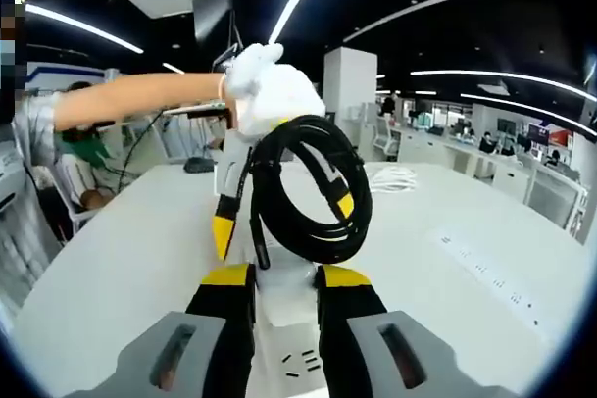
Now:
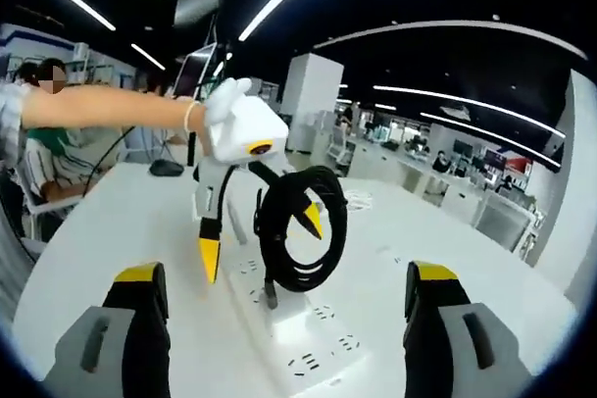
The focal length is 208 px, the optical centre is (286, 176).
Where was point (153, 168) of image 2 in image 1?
[187, 165]
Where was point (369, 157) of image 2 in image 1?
[415, 144]
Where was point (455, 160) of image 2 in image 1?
[500, 139]
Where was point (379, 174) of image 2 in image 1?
[427, 160]
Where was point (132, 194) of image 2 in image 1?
[164, 190]
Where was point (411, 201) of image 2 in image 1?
[459, 181]
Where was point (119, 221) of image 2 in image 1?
[146, 213]
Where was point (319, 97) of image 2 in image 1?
[358, 90]
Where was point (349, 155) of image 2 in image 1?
[396, 144]
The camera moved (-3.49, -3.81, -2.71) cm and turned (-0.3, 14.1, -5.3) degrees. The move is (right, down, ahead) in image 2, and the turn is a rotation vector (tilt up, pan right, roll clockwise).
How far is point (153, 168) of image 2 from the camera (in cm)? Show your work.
Same point in image 1: (187, 165)
Lens distortion: too large to triangulate
Depth by eye ≈ 46.8 cm
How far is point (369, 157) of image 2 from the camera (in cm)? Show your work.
Same point in image 1: (415, 144)
Lens distortion: too large to triangulate
Depth by eye ≈ 269.6 cm
